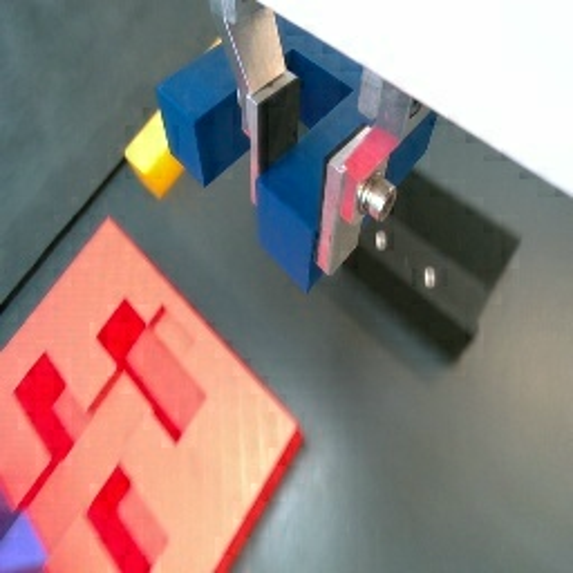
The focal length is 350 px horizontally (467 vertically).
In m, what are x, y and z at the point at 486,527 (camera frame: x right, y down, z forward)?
(0.153, 0.132, 0.256)

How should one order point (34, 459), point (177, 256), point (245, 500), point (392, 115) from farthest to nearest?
point (177, 256), point (34, 459), point (245, 500), point (392, 115)

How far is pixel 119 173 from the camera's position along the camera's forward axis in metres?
0.422

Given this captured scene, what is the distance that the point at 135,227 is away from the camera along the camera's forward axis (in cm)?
39.2

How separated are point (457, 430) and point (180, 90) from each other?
0.891ft

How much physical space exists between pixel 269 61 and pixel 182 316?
0.618 ft

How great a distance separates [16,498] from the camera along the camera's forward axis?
10.11 inches

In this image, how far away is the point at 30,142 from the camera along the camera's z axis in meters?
0.373

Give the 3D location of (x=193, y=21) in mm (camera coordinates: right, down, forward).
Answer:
(-109, -255, 441)

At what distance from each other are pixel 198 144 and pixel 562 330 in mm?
313

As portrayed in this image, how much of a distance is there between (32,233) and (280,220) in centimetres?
35.8

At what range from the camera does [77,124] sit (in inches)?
15.42

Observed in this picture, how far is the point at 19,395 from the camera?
290 millimetres

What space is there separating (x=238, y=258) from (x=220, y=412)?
13.8 centimetres

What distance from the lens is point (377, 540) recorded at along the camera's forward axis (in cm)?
26.3

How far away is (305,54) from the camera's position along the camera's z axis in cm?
19.4

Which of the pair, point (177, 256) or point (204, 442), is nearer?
point (204, 442)

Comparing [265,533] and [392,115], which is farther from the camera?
[265,533]

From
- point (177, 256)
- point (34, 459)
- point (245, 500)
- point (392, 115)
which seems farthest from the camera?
point (177, 256)

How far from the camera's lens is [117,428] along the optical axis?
27.4 cm

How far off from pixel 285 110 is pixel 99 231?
0.251 meters

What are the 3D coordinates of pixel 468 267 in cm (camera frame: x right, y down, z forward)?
(16.9, -1.4, 31.0)

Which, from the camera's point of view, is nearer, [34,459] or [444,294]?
[34,459]
